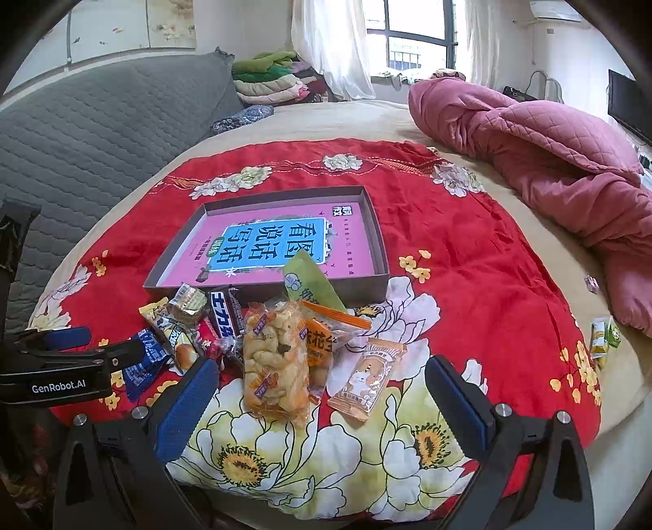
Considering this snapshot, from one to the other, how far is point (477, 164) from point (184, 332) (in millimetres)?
819

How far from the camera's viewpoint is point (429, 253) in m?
0.307

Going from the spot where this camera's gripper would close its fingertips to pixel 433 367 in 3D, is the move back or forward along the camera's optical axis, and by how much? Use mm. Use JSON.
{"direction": "back", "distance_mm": 28}

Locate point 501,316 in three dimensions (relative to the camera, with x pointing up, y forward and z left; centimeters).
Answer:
(-3.4, 22.5, -19.7)

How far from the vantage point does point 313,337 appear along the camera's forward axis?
0.202 metres

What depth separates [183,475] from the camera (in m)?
0.143

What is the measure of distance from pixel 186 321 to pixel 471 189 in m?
0.577

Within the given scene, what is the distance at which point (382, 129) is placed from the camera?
31.81 inches

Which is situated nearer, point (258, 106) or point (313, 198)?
point (313, 198)

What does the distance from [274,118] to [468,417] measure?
4.908 feet

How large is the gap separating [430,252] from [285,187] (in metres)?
0.304

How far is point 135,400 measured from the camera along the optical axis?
0.176 meters

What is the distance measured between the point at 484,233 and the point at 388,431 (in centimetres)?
33.1

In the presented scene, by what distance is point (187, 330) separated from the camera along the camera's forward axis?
22.5 cm

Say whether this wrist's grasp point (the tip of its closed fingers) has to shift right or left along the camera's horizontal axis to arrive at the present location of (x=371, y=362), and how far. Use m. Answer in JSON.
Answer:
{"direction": "right", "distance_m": 0.038}

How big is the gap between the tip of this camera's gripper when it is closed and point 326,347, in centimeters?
6.5

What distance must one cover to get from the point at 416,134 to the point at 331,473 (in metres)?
1.009

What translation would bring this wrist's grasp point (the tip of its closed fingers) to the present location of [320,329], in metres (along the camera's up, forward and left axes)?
(0.001, 0.071, 0.003)

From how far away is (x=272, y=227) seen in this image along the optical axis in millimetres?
377

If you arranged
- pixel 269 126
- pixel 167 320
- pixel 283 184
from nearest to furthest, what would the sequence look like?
pixel 167 320
pixel 283 184
pixel 269 126

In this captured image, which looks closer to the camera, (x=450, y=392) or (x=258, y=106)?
(x=450, y=392)

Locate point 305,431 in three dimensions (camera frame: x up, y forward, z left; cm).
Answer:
(-11.1, 16.7, 1.3)

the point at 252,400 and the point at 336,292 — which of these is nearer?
the point at 252,400

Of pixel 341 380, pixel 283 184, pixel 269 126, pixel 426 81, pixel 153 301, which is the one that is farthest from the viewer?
pixel 269 126

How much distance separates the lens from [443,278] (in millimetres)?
280

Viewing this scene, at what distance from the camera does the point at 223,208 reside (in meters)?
0.424

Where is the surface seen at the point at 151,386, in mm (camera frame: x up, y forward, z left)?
(-101, 193, 172)
